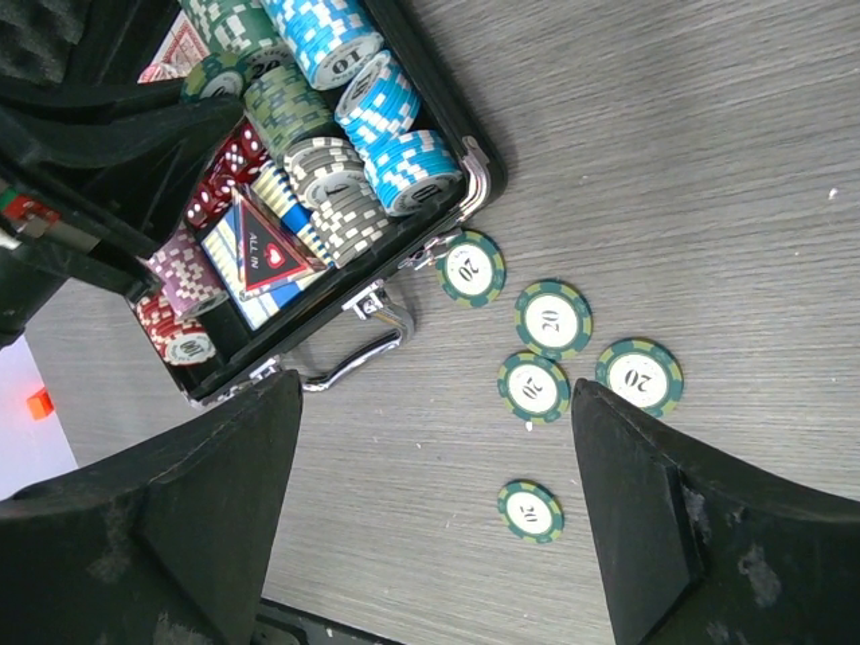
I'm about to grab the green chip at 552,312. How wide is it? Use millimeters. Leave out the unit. 38
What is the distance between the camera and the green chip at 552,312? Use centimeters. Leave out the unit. 28.1
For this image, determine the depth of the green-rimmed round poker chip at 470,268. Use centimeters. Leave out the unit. 29.7
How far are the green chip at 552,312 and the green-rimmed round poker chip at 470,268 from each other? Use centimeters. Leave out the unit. 4.8
